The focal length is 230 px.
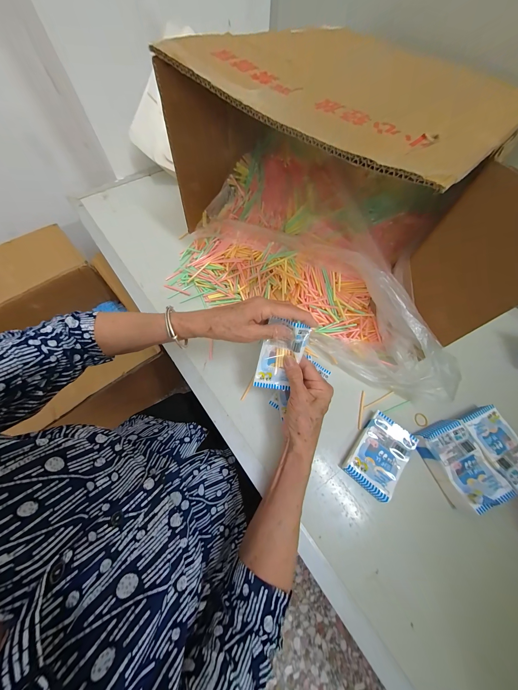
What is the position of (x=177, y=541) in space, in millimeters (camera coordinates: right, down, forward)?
(-85, 206, 239)

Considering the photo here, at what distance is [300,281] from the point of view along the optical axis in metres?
0.427

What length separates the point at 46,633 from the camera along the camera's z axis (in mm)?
143

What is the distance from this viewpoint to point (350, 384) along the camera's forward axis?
1.308 ft

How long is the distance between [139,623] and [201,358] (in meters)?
0.302

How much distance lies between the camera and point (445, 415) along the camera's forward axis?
379mm

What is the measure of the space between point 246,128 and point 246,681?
2.495ft

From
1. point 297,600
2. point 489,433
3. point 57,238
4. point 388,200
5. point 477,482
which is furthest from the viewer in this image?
point 297,600

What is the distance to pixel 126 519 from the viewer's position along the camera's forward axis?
23.1cm

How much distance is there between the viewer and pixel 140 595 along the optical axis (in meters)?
0.186

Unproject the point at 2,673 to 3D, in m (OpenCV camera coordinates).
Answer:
(-0.125, 0.161, 0.112)

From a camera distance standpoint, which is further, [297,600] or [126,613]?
[297,600]

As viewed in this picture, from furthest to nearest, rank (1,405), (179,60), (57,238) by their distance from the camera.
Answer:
1. (57,238)
2. (179,60)
3. (1,405)

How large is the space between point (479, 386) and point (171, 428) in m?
0.559

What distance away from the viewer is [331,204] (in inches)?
16.69

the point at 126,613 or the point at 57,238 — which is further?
the point at 57,238

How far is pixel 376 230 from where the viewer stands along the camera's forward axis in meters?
0.407

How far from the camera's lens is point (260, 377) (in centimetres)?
32.3

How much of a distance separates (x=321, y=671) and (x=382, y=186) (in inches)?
51.35

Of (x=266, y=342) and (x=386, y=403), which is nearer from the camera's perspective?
(x=266, y=342)

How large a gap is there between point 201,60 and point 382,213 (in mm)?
331

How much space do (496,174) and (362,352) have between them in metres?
0.255

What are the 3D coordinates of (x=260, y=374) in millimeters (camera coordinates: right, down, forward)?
(1, 42, 323)
